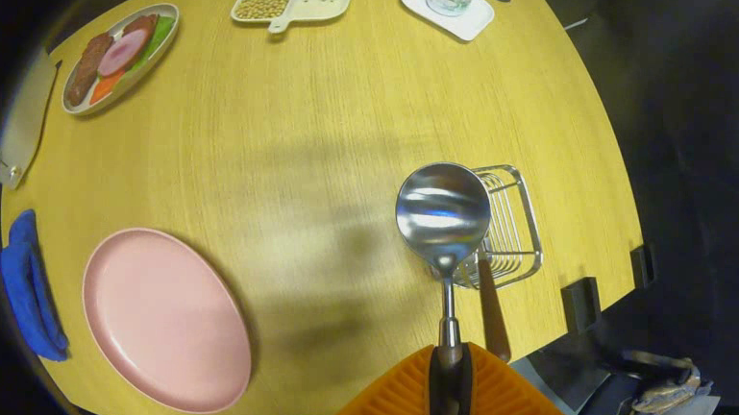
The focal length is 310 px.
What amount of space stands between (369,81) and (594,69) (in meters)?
0.673

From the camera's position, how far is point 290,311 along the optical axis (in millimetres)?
274

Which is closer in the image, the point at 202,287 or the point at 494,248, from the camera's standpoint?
the point at 202,287

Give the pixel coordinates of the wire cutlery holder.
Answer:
(510,229)

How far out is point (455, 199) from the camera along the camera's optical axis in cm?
13.2

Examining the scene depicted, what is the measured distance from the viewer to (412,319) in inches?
11.53

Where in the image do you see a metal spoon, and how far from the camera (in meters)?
(443, 214), 0.132 meters

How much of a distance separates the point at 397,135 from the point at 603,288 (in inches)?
14.86

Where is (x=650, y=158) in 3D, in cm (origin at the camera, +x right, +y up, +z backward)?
(67.4, 16.2, -54.2)

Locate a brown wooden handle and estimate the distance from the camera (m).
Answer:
[491,310], 0.174 m

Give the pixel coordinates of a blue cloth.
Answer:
(30, 286)

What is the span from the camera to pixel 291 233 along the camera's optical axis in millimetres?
290

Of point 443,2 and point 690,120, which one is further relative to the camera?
point 690,120

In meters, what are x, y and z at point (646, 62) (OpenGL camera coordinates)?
(0.597, 0.418, -0.443)

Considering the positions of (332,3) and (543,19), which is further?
(543,19)

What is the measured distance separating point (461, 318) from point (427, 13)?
46.1 cm

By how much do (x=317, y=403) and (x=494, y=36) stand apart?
602 millimetres

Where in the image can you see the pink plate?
(164, 318)

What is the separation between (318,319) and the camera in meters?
0.277

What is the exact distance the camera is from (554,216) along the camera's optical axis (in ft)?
1.152

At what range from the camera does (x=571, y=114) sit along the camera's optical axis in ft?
1.304

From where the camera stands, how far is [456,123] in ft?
1.142
